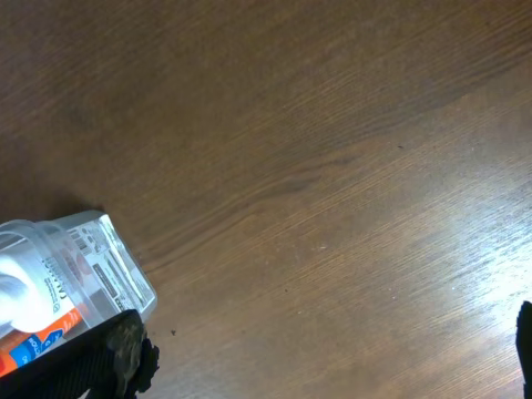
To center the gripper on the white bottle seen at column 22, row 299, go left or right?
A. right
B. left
B.
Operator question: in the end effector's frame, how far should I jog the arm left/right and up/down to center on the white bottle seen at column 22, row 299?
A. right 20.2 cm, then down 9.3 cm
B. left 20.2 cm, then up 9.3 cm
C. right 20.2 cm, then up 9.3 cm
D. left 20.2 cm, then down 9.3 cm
D.
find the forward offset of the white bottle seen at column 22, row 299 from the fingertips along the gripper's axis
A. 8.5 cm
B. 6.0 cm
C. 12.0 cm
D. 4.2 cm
C.
